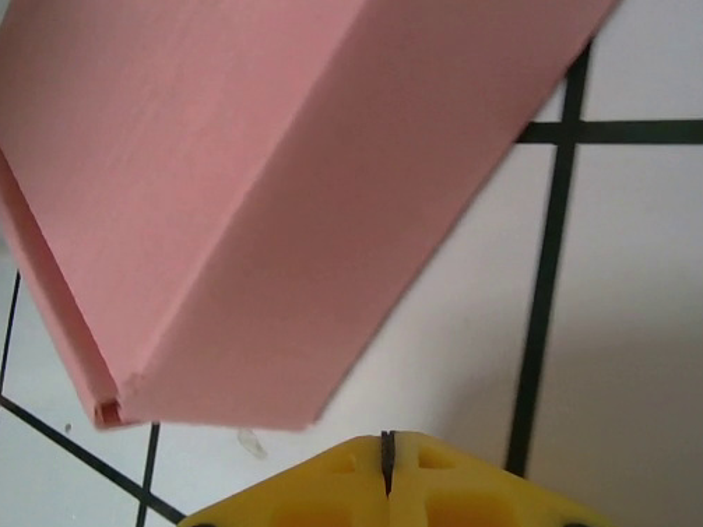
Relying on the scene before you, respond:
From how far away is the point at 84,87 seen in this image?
11.3cm

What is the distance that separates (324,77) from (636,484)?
2.94 inches

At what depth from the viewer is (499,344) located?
96 millimetres

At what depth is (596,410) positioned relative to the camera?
3.37 inches

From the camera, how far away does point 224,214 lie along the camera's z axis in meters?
0.081

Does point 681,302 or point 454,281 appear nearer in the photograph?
point 681,302

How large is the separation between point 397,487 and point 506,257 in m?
0.045

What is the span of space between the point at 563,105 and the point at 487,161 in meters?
0.016

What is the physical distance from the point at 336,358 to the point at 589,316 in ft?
0.160

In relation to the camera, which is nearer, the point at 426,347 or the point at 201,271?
the point at 201,271

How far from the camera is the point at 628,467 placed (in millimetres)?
82

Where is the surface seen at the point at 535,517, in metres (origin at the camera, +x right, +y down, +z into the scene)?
(0.022, 0.030, 0.063)

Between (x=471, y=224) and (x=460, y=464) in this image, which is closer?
(x=460, y=464)

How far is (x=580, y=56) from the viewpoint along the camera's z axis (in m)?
0.092

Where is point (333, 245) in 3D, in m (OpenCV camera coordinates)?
(-0.003, -0.003, 0.092)

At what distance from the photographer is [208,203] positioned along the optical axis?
8.4 cm

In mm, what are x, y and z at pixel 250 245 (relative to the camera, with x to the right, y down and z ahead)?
(-15, -3, 84)

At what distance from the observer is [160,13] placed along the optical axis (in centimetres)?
9.8

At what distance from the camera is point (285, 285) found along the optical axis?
0.092 meters

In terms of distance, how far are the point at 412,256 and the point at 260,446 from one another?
6.0cm

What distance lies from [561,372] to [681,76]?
5.0cm
